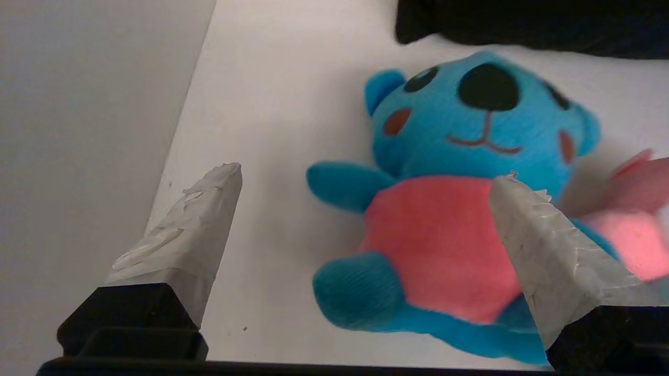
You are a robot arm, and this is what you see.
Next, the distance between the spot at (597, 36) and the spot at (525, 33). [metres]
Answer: 0.071 m.
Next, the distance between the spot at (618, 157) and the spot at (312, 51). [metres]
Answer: 0.297 m.
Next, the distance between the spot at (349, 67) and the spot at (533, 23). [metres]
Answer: 0.201 m.
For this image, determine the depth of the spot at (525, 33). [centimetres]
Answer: 35.0 cm.
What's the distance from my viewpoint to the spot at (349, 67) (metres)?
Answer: 0.314 m.
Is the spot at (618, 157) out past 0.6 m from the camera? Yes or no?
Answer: No.
